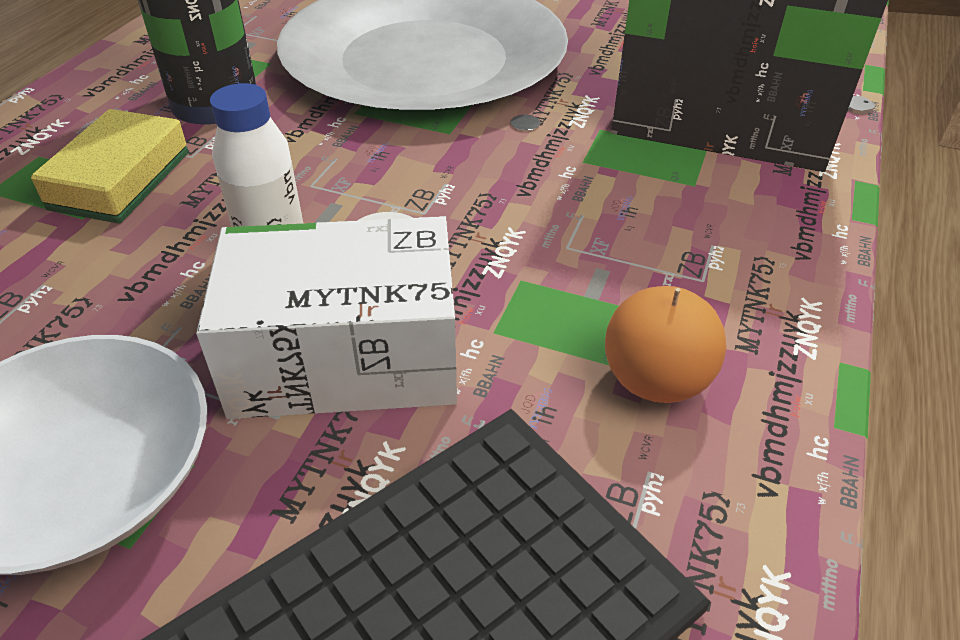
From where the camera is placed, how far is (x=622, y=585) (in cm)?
33.3

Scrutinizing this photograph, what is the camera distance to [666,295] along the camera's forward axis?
399 millimetres

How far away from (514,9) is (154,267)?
0.418 meters

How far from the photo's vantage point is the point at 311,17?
0.712 metres

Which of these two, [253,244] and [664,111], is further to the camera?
[664,111]

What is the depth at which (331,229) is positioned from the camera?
1.380ft

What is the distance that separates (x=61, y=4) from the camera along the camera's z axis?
9.799 ft

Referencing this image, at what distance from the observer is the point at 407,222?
42.5cm

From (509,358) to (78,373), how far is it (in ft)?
0.745

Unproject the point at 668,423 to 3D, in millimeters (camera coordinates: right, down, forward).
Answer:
(98, 54, 412)

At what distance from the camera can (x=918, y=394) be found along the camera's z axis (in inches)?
64.71

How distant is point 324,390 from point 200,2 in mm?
322

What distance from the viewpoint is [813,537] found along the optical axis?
0.365 meters

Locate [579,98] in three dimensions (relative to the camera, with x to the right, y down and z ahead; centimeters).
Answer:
(8.1, -18.1, 64.9)

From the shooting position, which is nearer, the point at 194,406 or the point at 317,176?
the point at 194,406

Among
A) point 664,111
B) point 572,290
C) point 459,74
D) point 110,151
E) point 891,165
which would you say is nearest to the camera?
point 572,290

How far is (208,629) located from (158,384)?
140 millimetres
